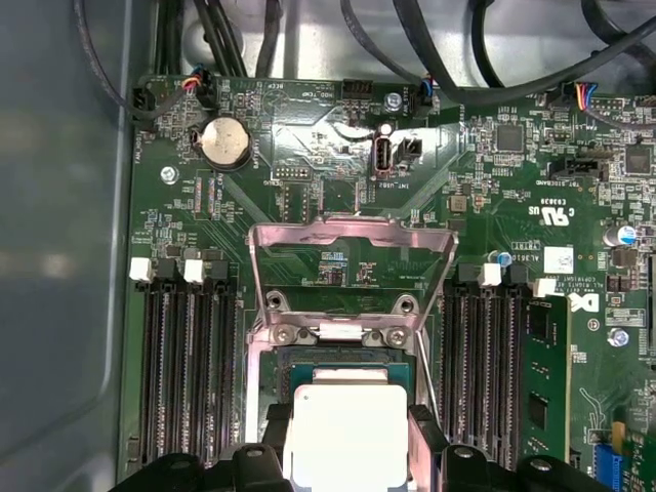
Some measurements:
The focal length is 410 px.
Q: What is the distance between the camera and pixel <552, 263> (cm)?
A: 17.6 centimeters.
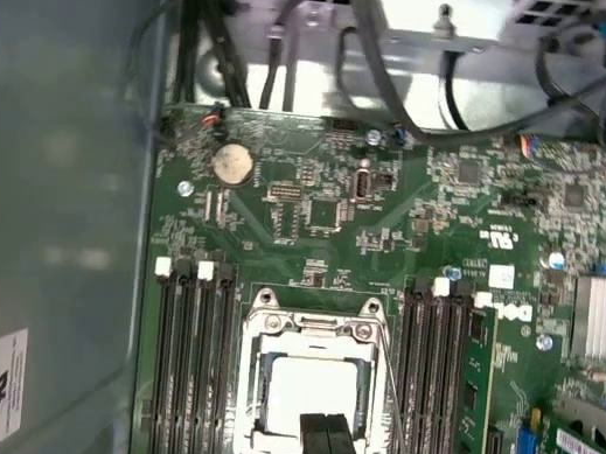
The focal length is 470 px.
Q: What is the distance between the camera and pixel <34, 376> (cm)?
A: 13.9 centimeters.
